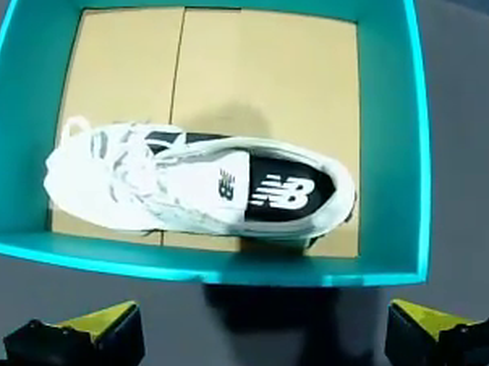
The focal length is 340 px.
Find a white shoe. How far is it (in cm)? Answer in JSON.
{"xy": [199, 183], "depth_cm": 26.4}
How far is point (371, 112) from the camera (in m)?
0.34
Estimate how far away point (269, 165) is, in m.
0.30
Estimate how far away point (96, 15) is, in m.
0.37
